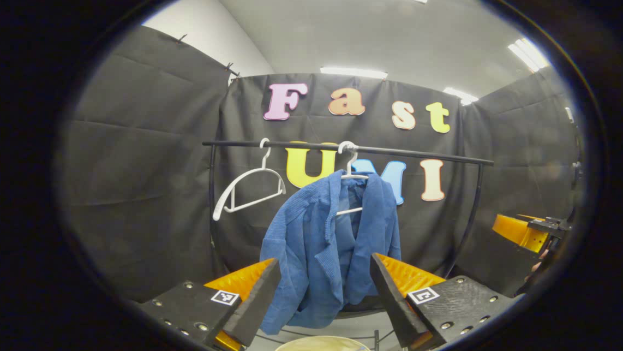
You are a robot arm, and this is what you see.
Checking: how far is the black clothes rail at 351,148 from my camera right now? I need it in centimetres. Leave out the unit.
44.0
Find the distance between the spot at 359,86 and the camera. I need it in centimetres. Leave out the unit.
105.8
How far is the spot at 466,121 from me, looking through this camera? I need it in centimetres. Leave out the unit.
76.3
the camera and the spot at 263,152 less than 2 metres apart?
yes
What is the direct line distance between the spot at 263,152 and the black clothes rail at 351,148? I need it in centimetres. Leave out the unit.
78.6
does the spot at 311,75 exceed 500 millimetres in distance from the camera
yes
